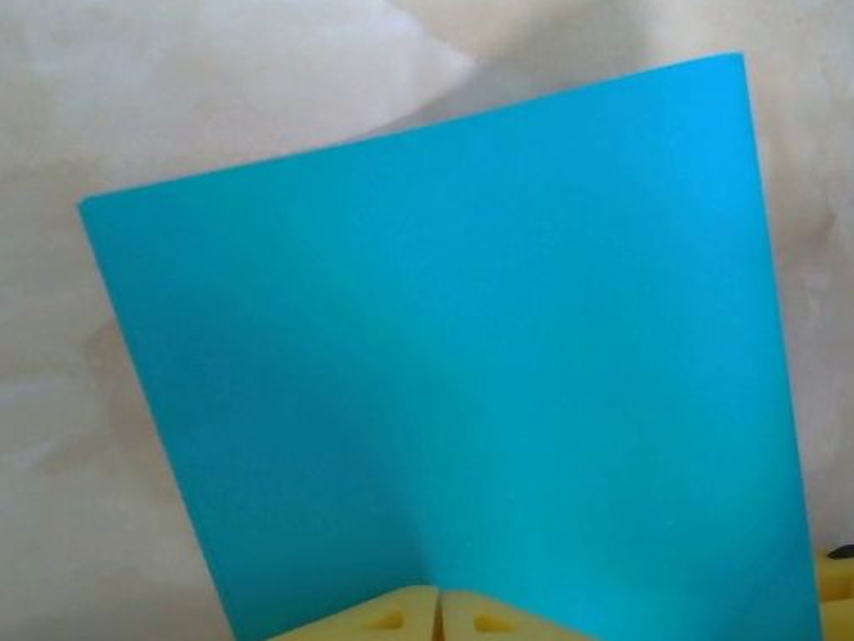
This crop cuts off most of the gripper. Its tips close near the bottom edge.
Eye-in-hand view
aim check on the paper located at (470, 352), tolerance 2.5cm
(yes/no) no
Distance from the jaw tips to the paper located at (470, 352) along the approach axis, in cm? 0.8cm
